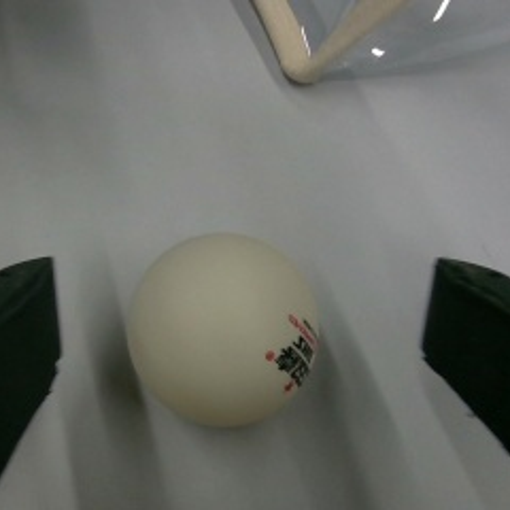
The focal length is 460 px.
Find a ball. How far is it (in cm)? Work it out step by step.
Position in the image: (222, 328)
Edges: (224, 234), (224, 426)
Size in pixels = 426 - 234 = 192 px
Real size ≈ 3.7 cm
Distance from the camera = focal length × real size / size in pixels = 460 × 3.7 / 192 = 8.9 cm
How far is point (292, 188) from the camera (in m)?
0.14
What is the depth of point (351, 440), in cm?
10.8
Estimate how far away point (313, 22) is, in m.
0.17
